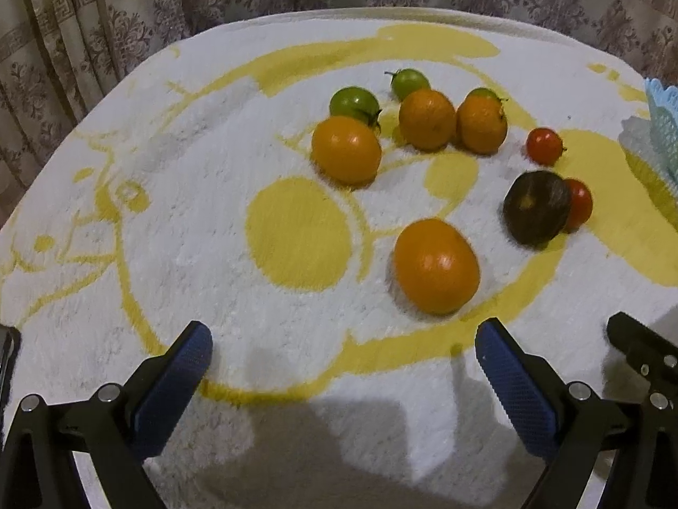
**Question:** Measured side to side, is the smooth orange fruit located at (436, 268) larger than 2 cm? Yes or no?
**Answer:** yes

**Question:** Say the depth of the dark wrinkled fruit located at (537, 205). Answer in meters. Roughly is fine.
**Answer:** Roughly 0.15 m.

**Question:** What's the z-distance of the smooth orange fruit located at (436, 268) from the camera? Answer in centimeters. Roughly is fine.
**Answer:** Estimated at 12 cm.

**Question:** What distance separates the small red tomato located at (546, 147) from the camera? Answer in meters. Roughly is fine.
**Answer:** Roughly 0.19 m from the viewpoint.

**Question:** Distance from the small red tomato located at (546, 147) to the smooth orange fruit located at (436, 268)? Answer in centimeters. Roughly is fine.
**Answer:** roughly 14 cm

